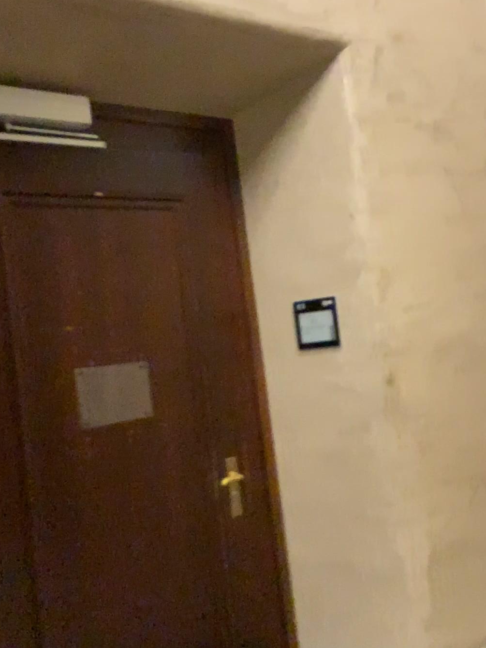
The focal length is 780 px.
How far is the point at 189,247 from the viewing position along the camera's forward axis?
322cm

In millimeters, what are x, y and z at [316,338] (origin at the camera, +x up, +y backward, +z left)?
(-59, -3196, -302)

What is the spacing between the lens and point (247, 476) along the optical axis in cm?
331

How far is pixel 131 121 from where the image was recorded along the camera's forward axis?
3.11m

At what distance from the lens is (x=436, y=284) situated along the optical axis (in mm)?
3312

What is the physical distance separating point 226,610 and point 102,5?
2314 mm

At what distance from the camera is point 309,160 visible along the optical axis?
3.19 metres

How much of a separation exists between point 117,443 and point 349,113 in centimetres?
157

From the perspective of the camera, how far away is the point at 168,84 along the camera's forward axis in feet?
9.90

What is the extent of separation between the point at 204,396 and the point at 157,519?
0.53 meters

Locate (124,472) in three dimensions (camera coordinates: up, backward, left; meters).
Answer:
(-0.56, -2.93, 0.45)

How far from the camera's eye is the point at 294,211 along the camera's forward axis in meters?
3.24

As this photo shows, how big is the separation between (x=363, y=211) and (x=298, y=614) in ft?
5.66

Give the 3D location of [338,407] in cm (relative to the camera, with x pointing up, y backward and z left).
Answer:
(-34, -316, -39)

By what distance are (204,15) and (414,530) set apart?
2068 mm

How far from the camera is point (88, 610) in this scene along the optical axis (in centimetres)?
278

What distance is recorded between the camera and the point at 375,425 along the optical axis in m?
3.07

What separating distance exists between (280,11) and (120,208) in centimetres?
95

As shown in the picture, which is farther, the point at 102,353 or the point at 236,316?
the point at 236,316
